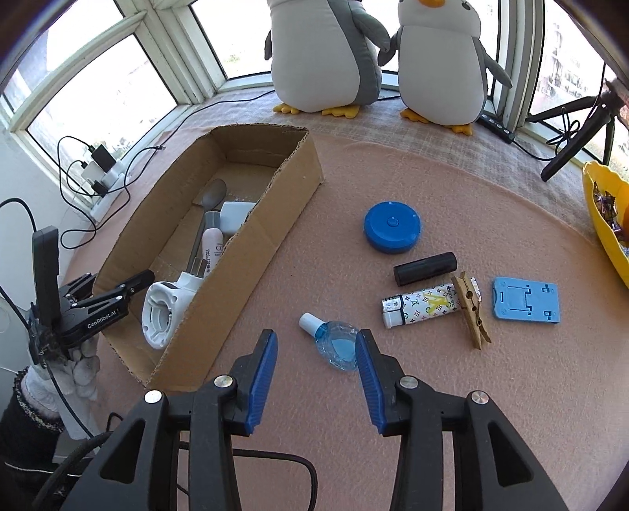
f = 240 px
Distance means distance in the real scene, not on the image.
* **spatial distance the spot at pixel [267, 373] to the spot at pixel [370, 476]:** 12.9 cm
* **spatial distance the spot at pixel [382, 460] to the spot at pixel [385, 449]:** 0.9 cm
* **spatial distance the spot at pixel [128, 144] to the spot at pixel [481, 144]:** 76.1 cm
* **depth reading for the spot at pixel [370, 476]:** 13.0 cm
